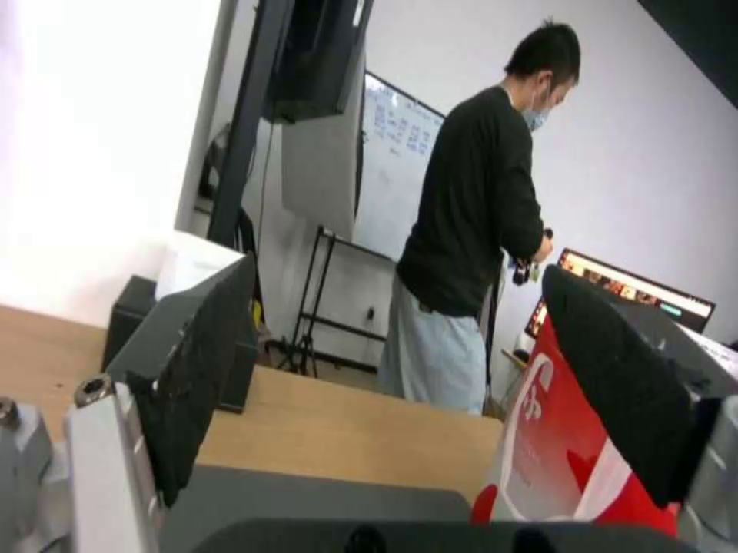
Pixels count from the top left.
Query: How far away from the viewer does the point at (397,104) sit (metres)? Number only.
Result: 2.743
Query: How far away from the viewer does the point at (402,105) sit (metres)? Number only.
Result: 2.758
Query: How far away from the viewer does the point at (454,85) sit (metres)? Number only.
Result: 3.050
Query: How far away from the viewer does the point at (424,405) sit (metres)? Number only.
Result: 0.897
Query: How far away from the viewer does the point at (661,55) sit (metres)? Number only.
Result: 3.579
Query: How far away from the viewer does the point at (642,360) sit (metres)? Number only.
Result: 0.086
